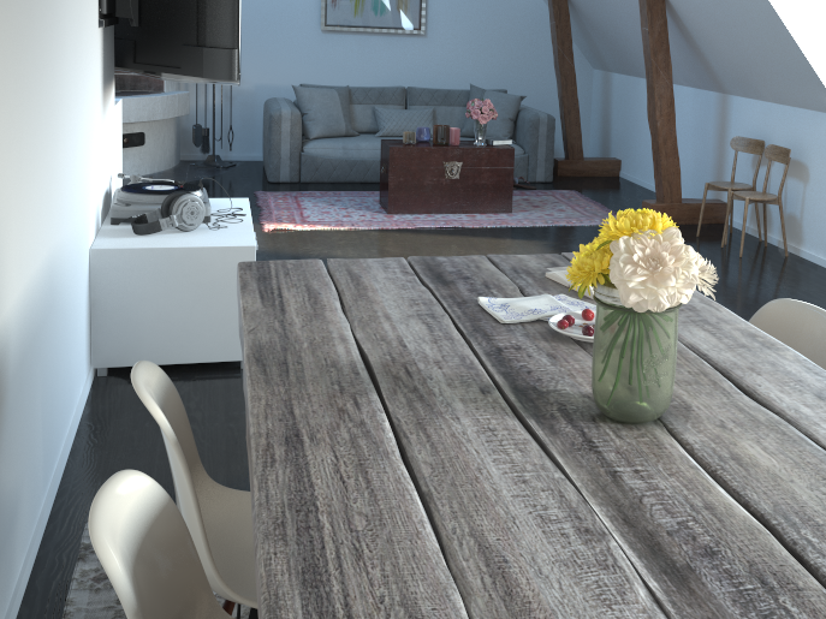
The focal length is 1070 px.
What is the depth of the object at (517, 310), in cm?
248.2
